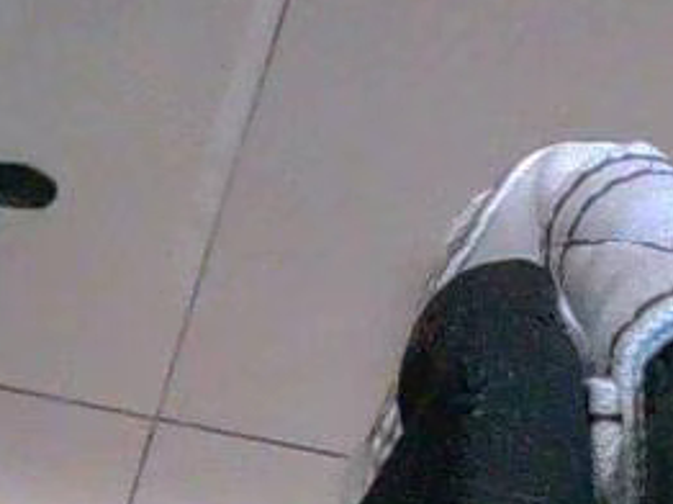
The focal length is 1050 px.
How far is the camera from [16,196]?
1064mm

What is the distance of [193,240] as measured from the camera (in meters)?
1.006

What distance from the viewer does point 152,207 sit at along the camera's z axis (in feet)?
3.378

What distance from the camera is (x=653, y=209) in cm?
9.2

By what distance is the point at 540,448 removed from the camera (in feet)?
0.210

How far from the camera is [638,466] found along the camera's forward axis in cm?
6.6

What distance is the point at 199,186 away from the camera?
102.1 centimetres

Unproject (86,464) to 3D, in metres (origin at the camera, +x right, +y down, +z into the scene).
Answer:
(-0.219, 0.190, 0.975)

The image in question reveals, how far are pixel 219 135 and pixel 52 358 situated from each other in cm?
26.0

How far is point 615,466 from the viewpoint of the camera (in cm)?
6.7

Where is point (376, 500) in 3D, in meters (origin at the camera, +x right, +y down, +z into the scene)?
(0.003, 0.016, 0.068)

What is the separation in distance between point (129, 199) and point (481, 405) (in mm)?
994

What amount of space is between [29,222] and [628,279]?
103.4 cm

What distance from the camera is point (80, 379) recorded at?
3.286 feet

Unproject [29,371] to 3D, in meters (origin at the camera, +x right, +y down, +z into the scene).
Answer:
(-0.281, 0.112, 1.021)
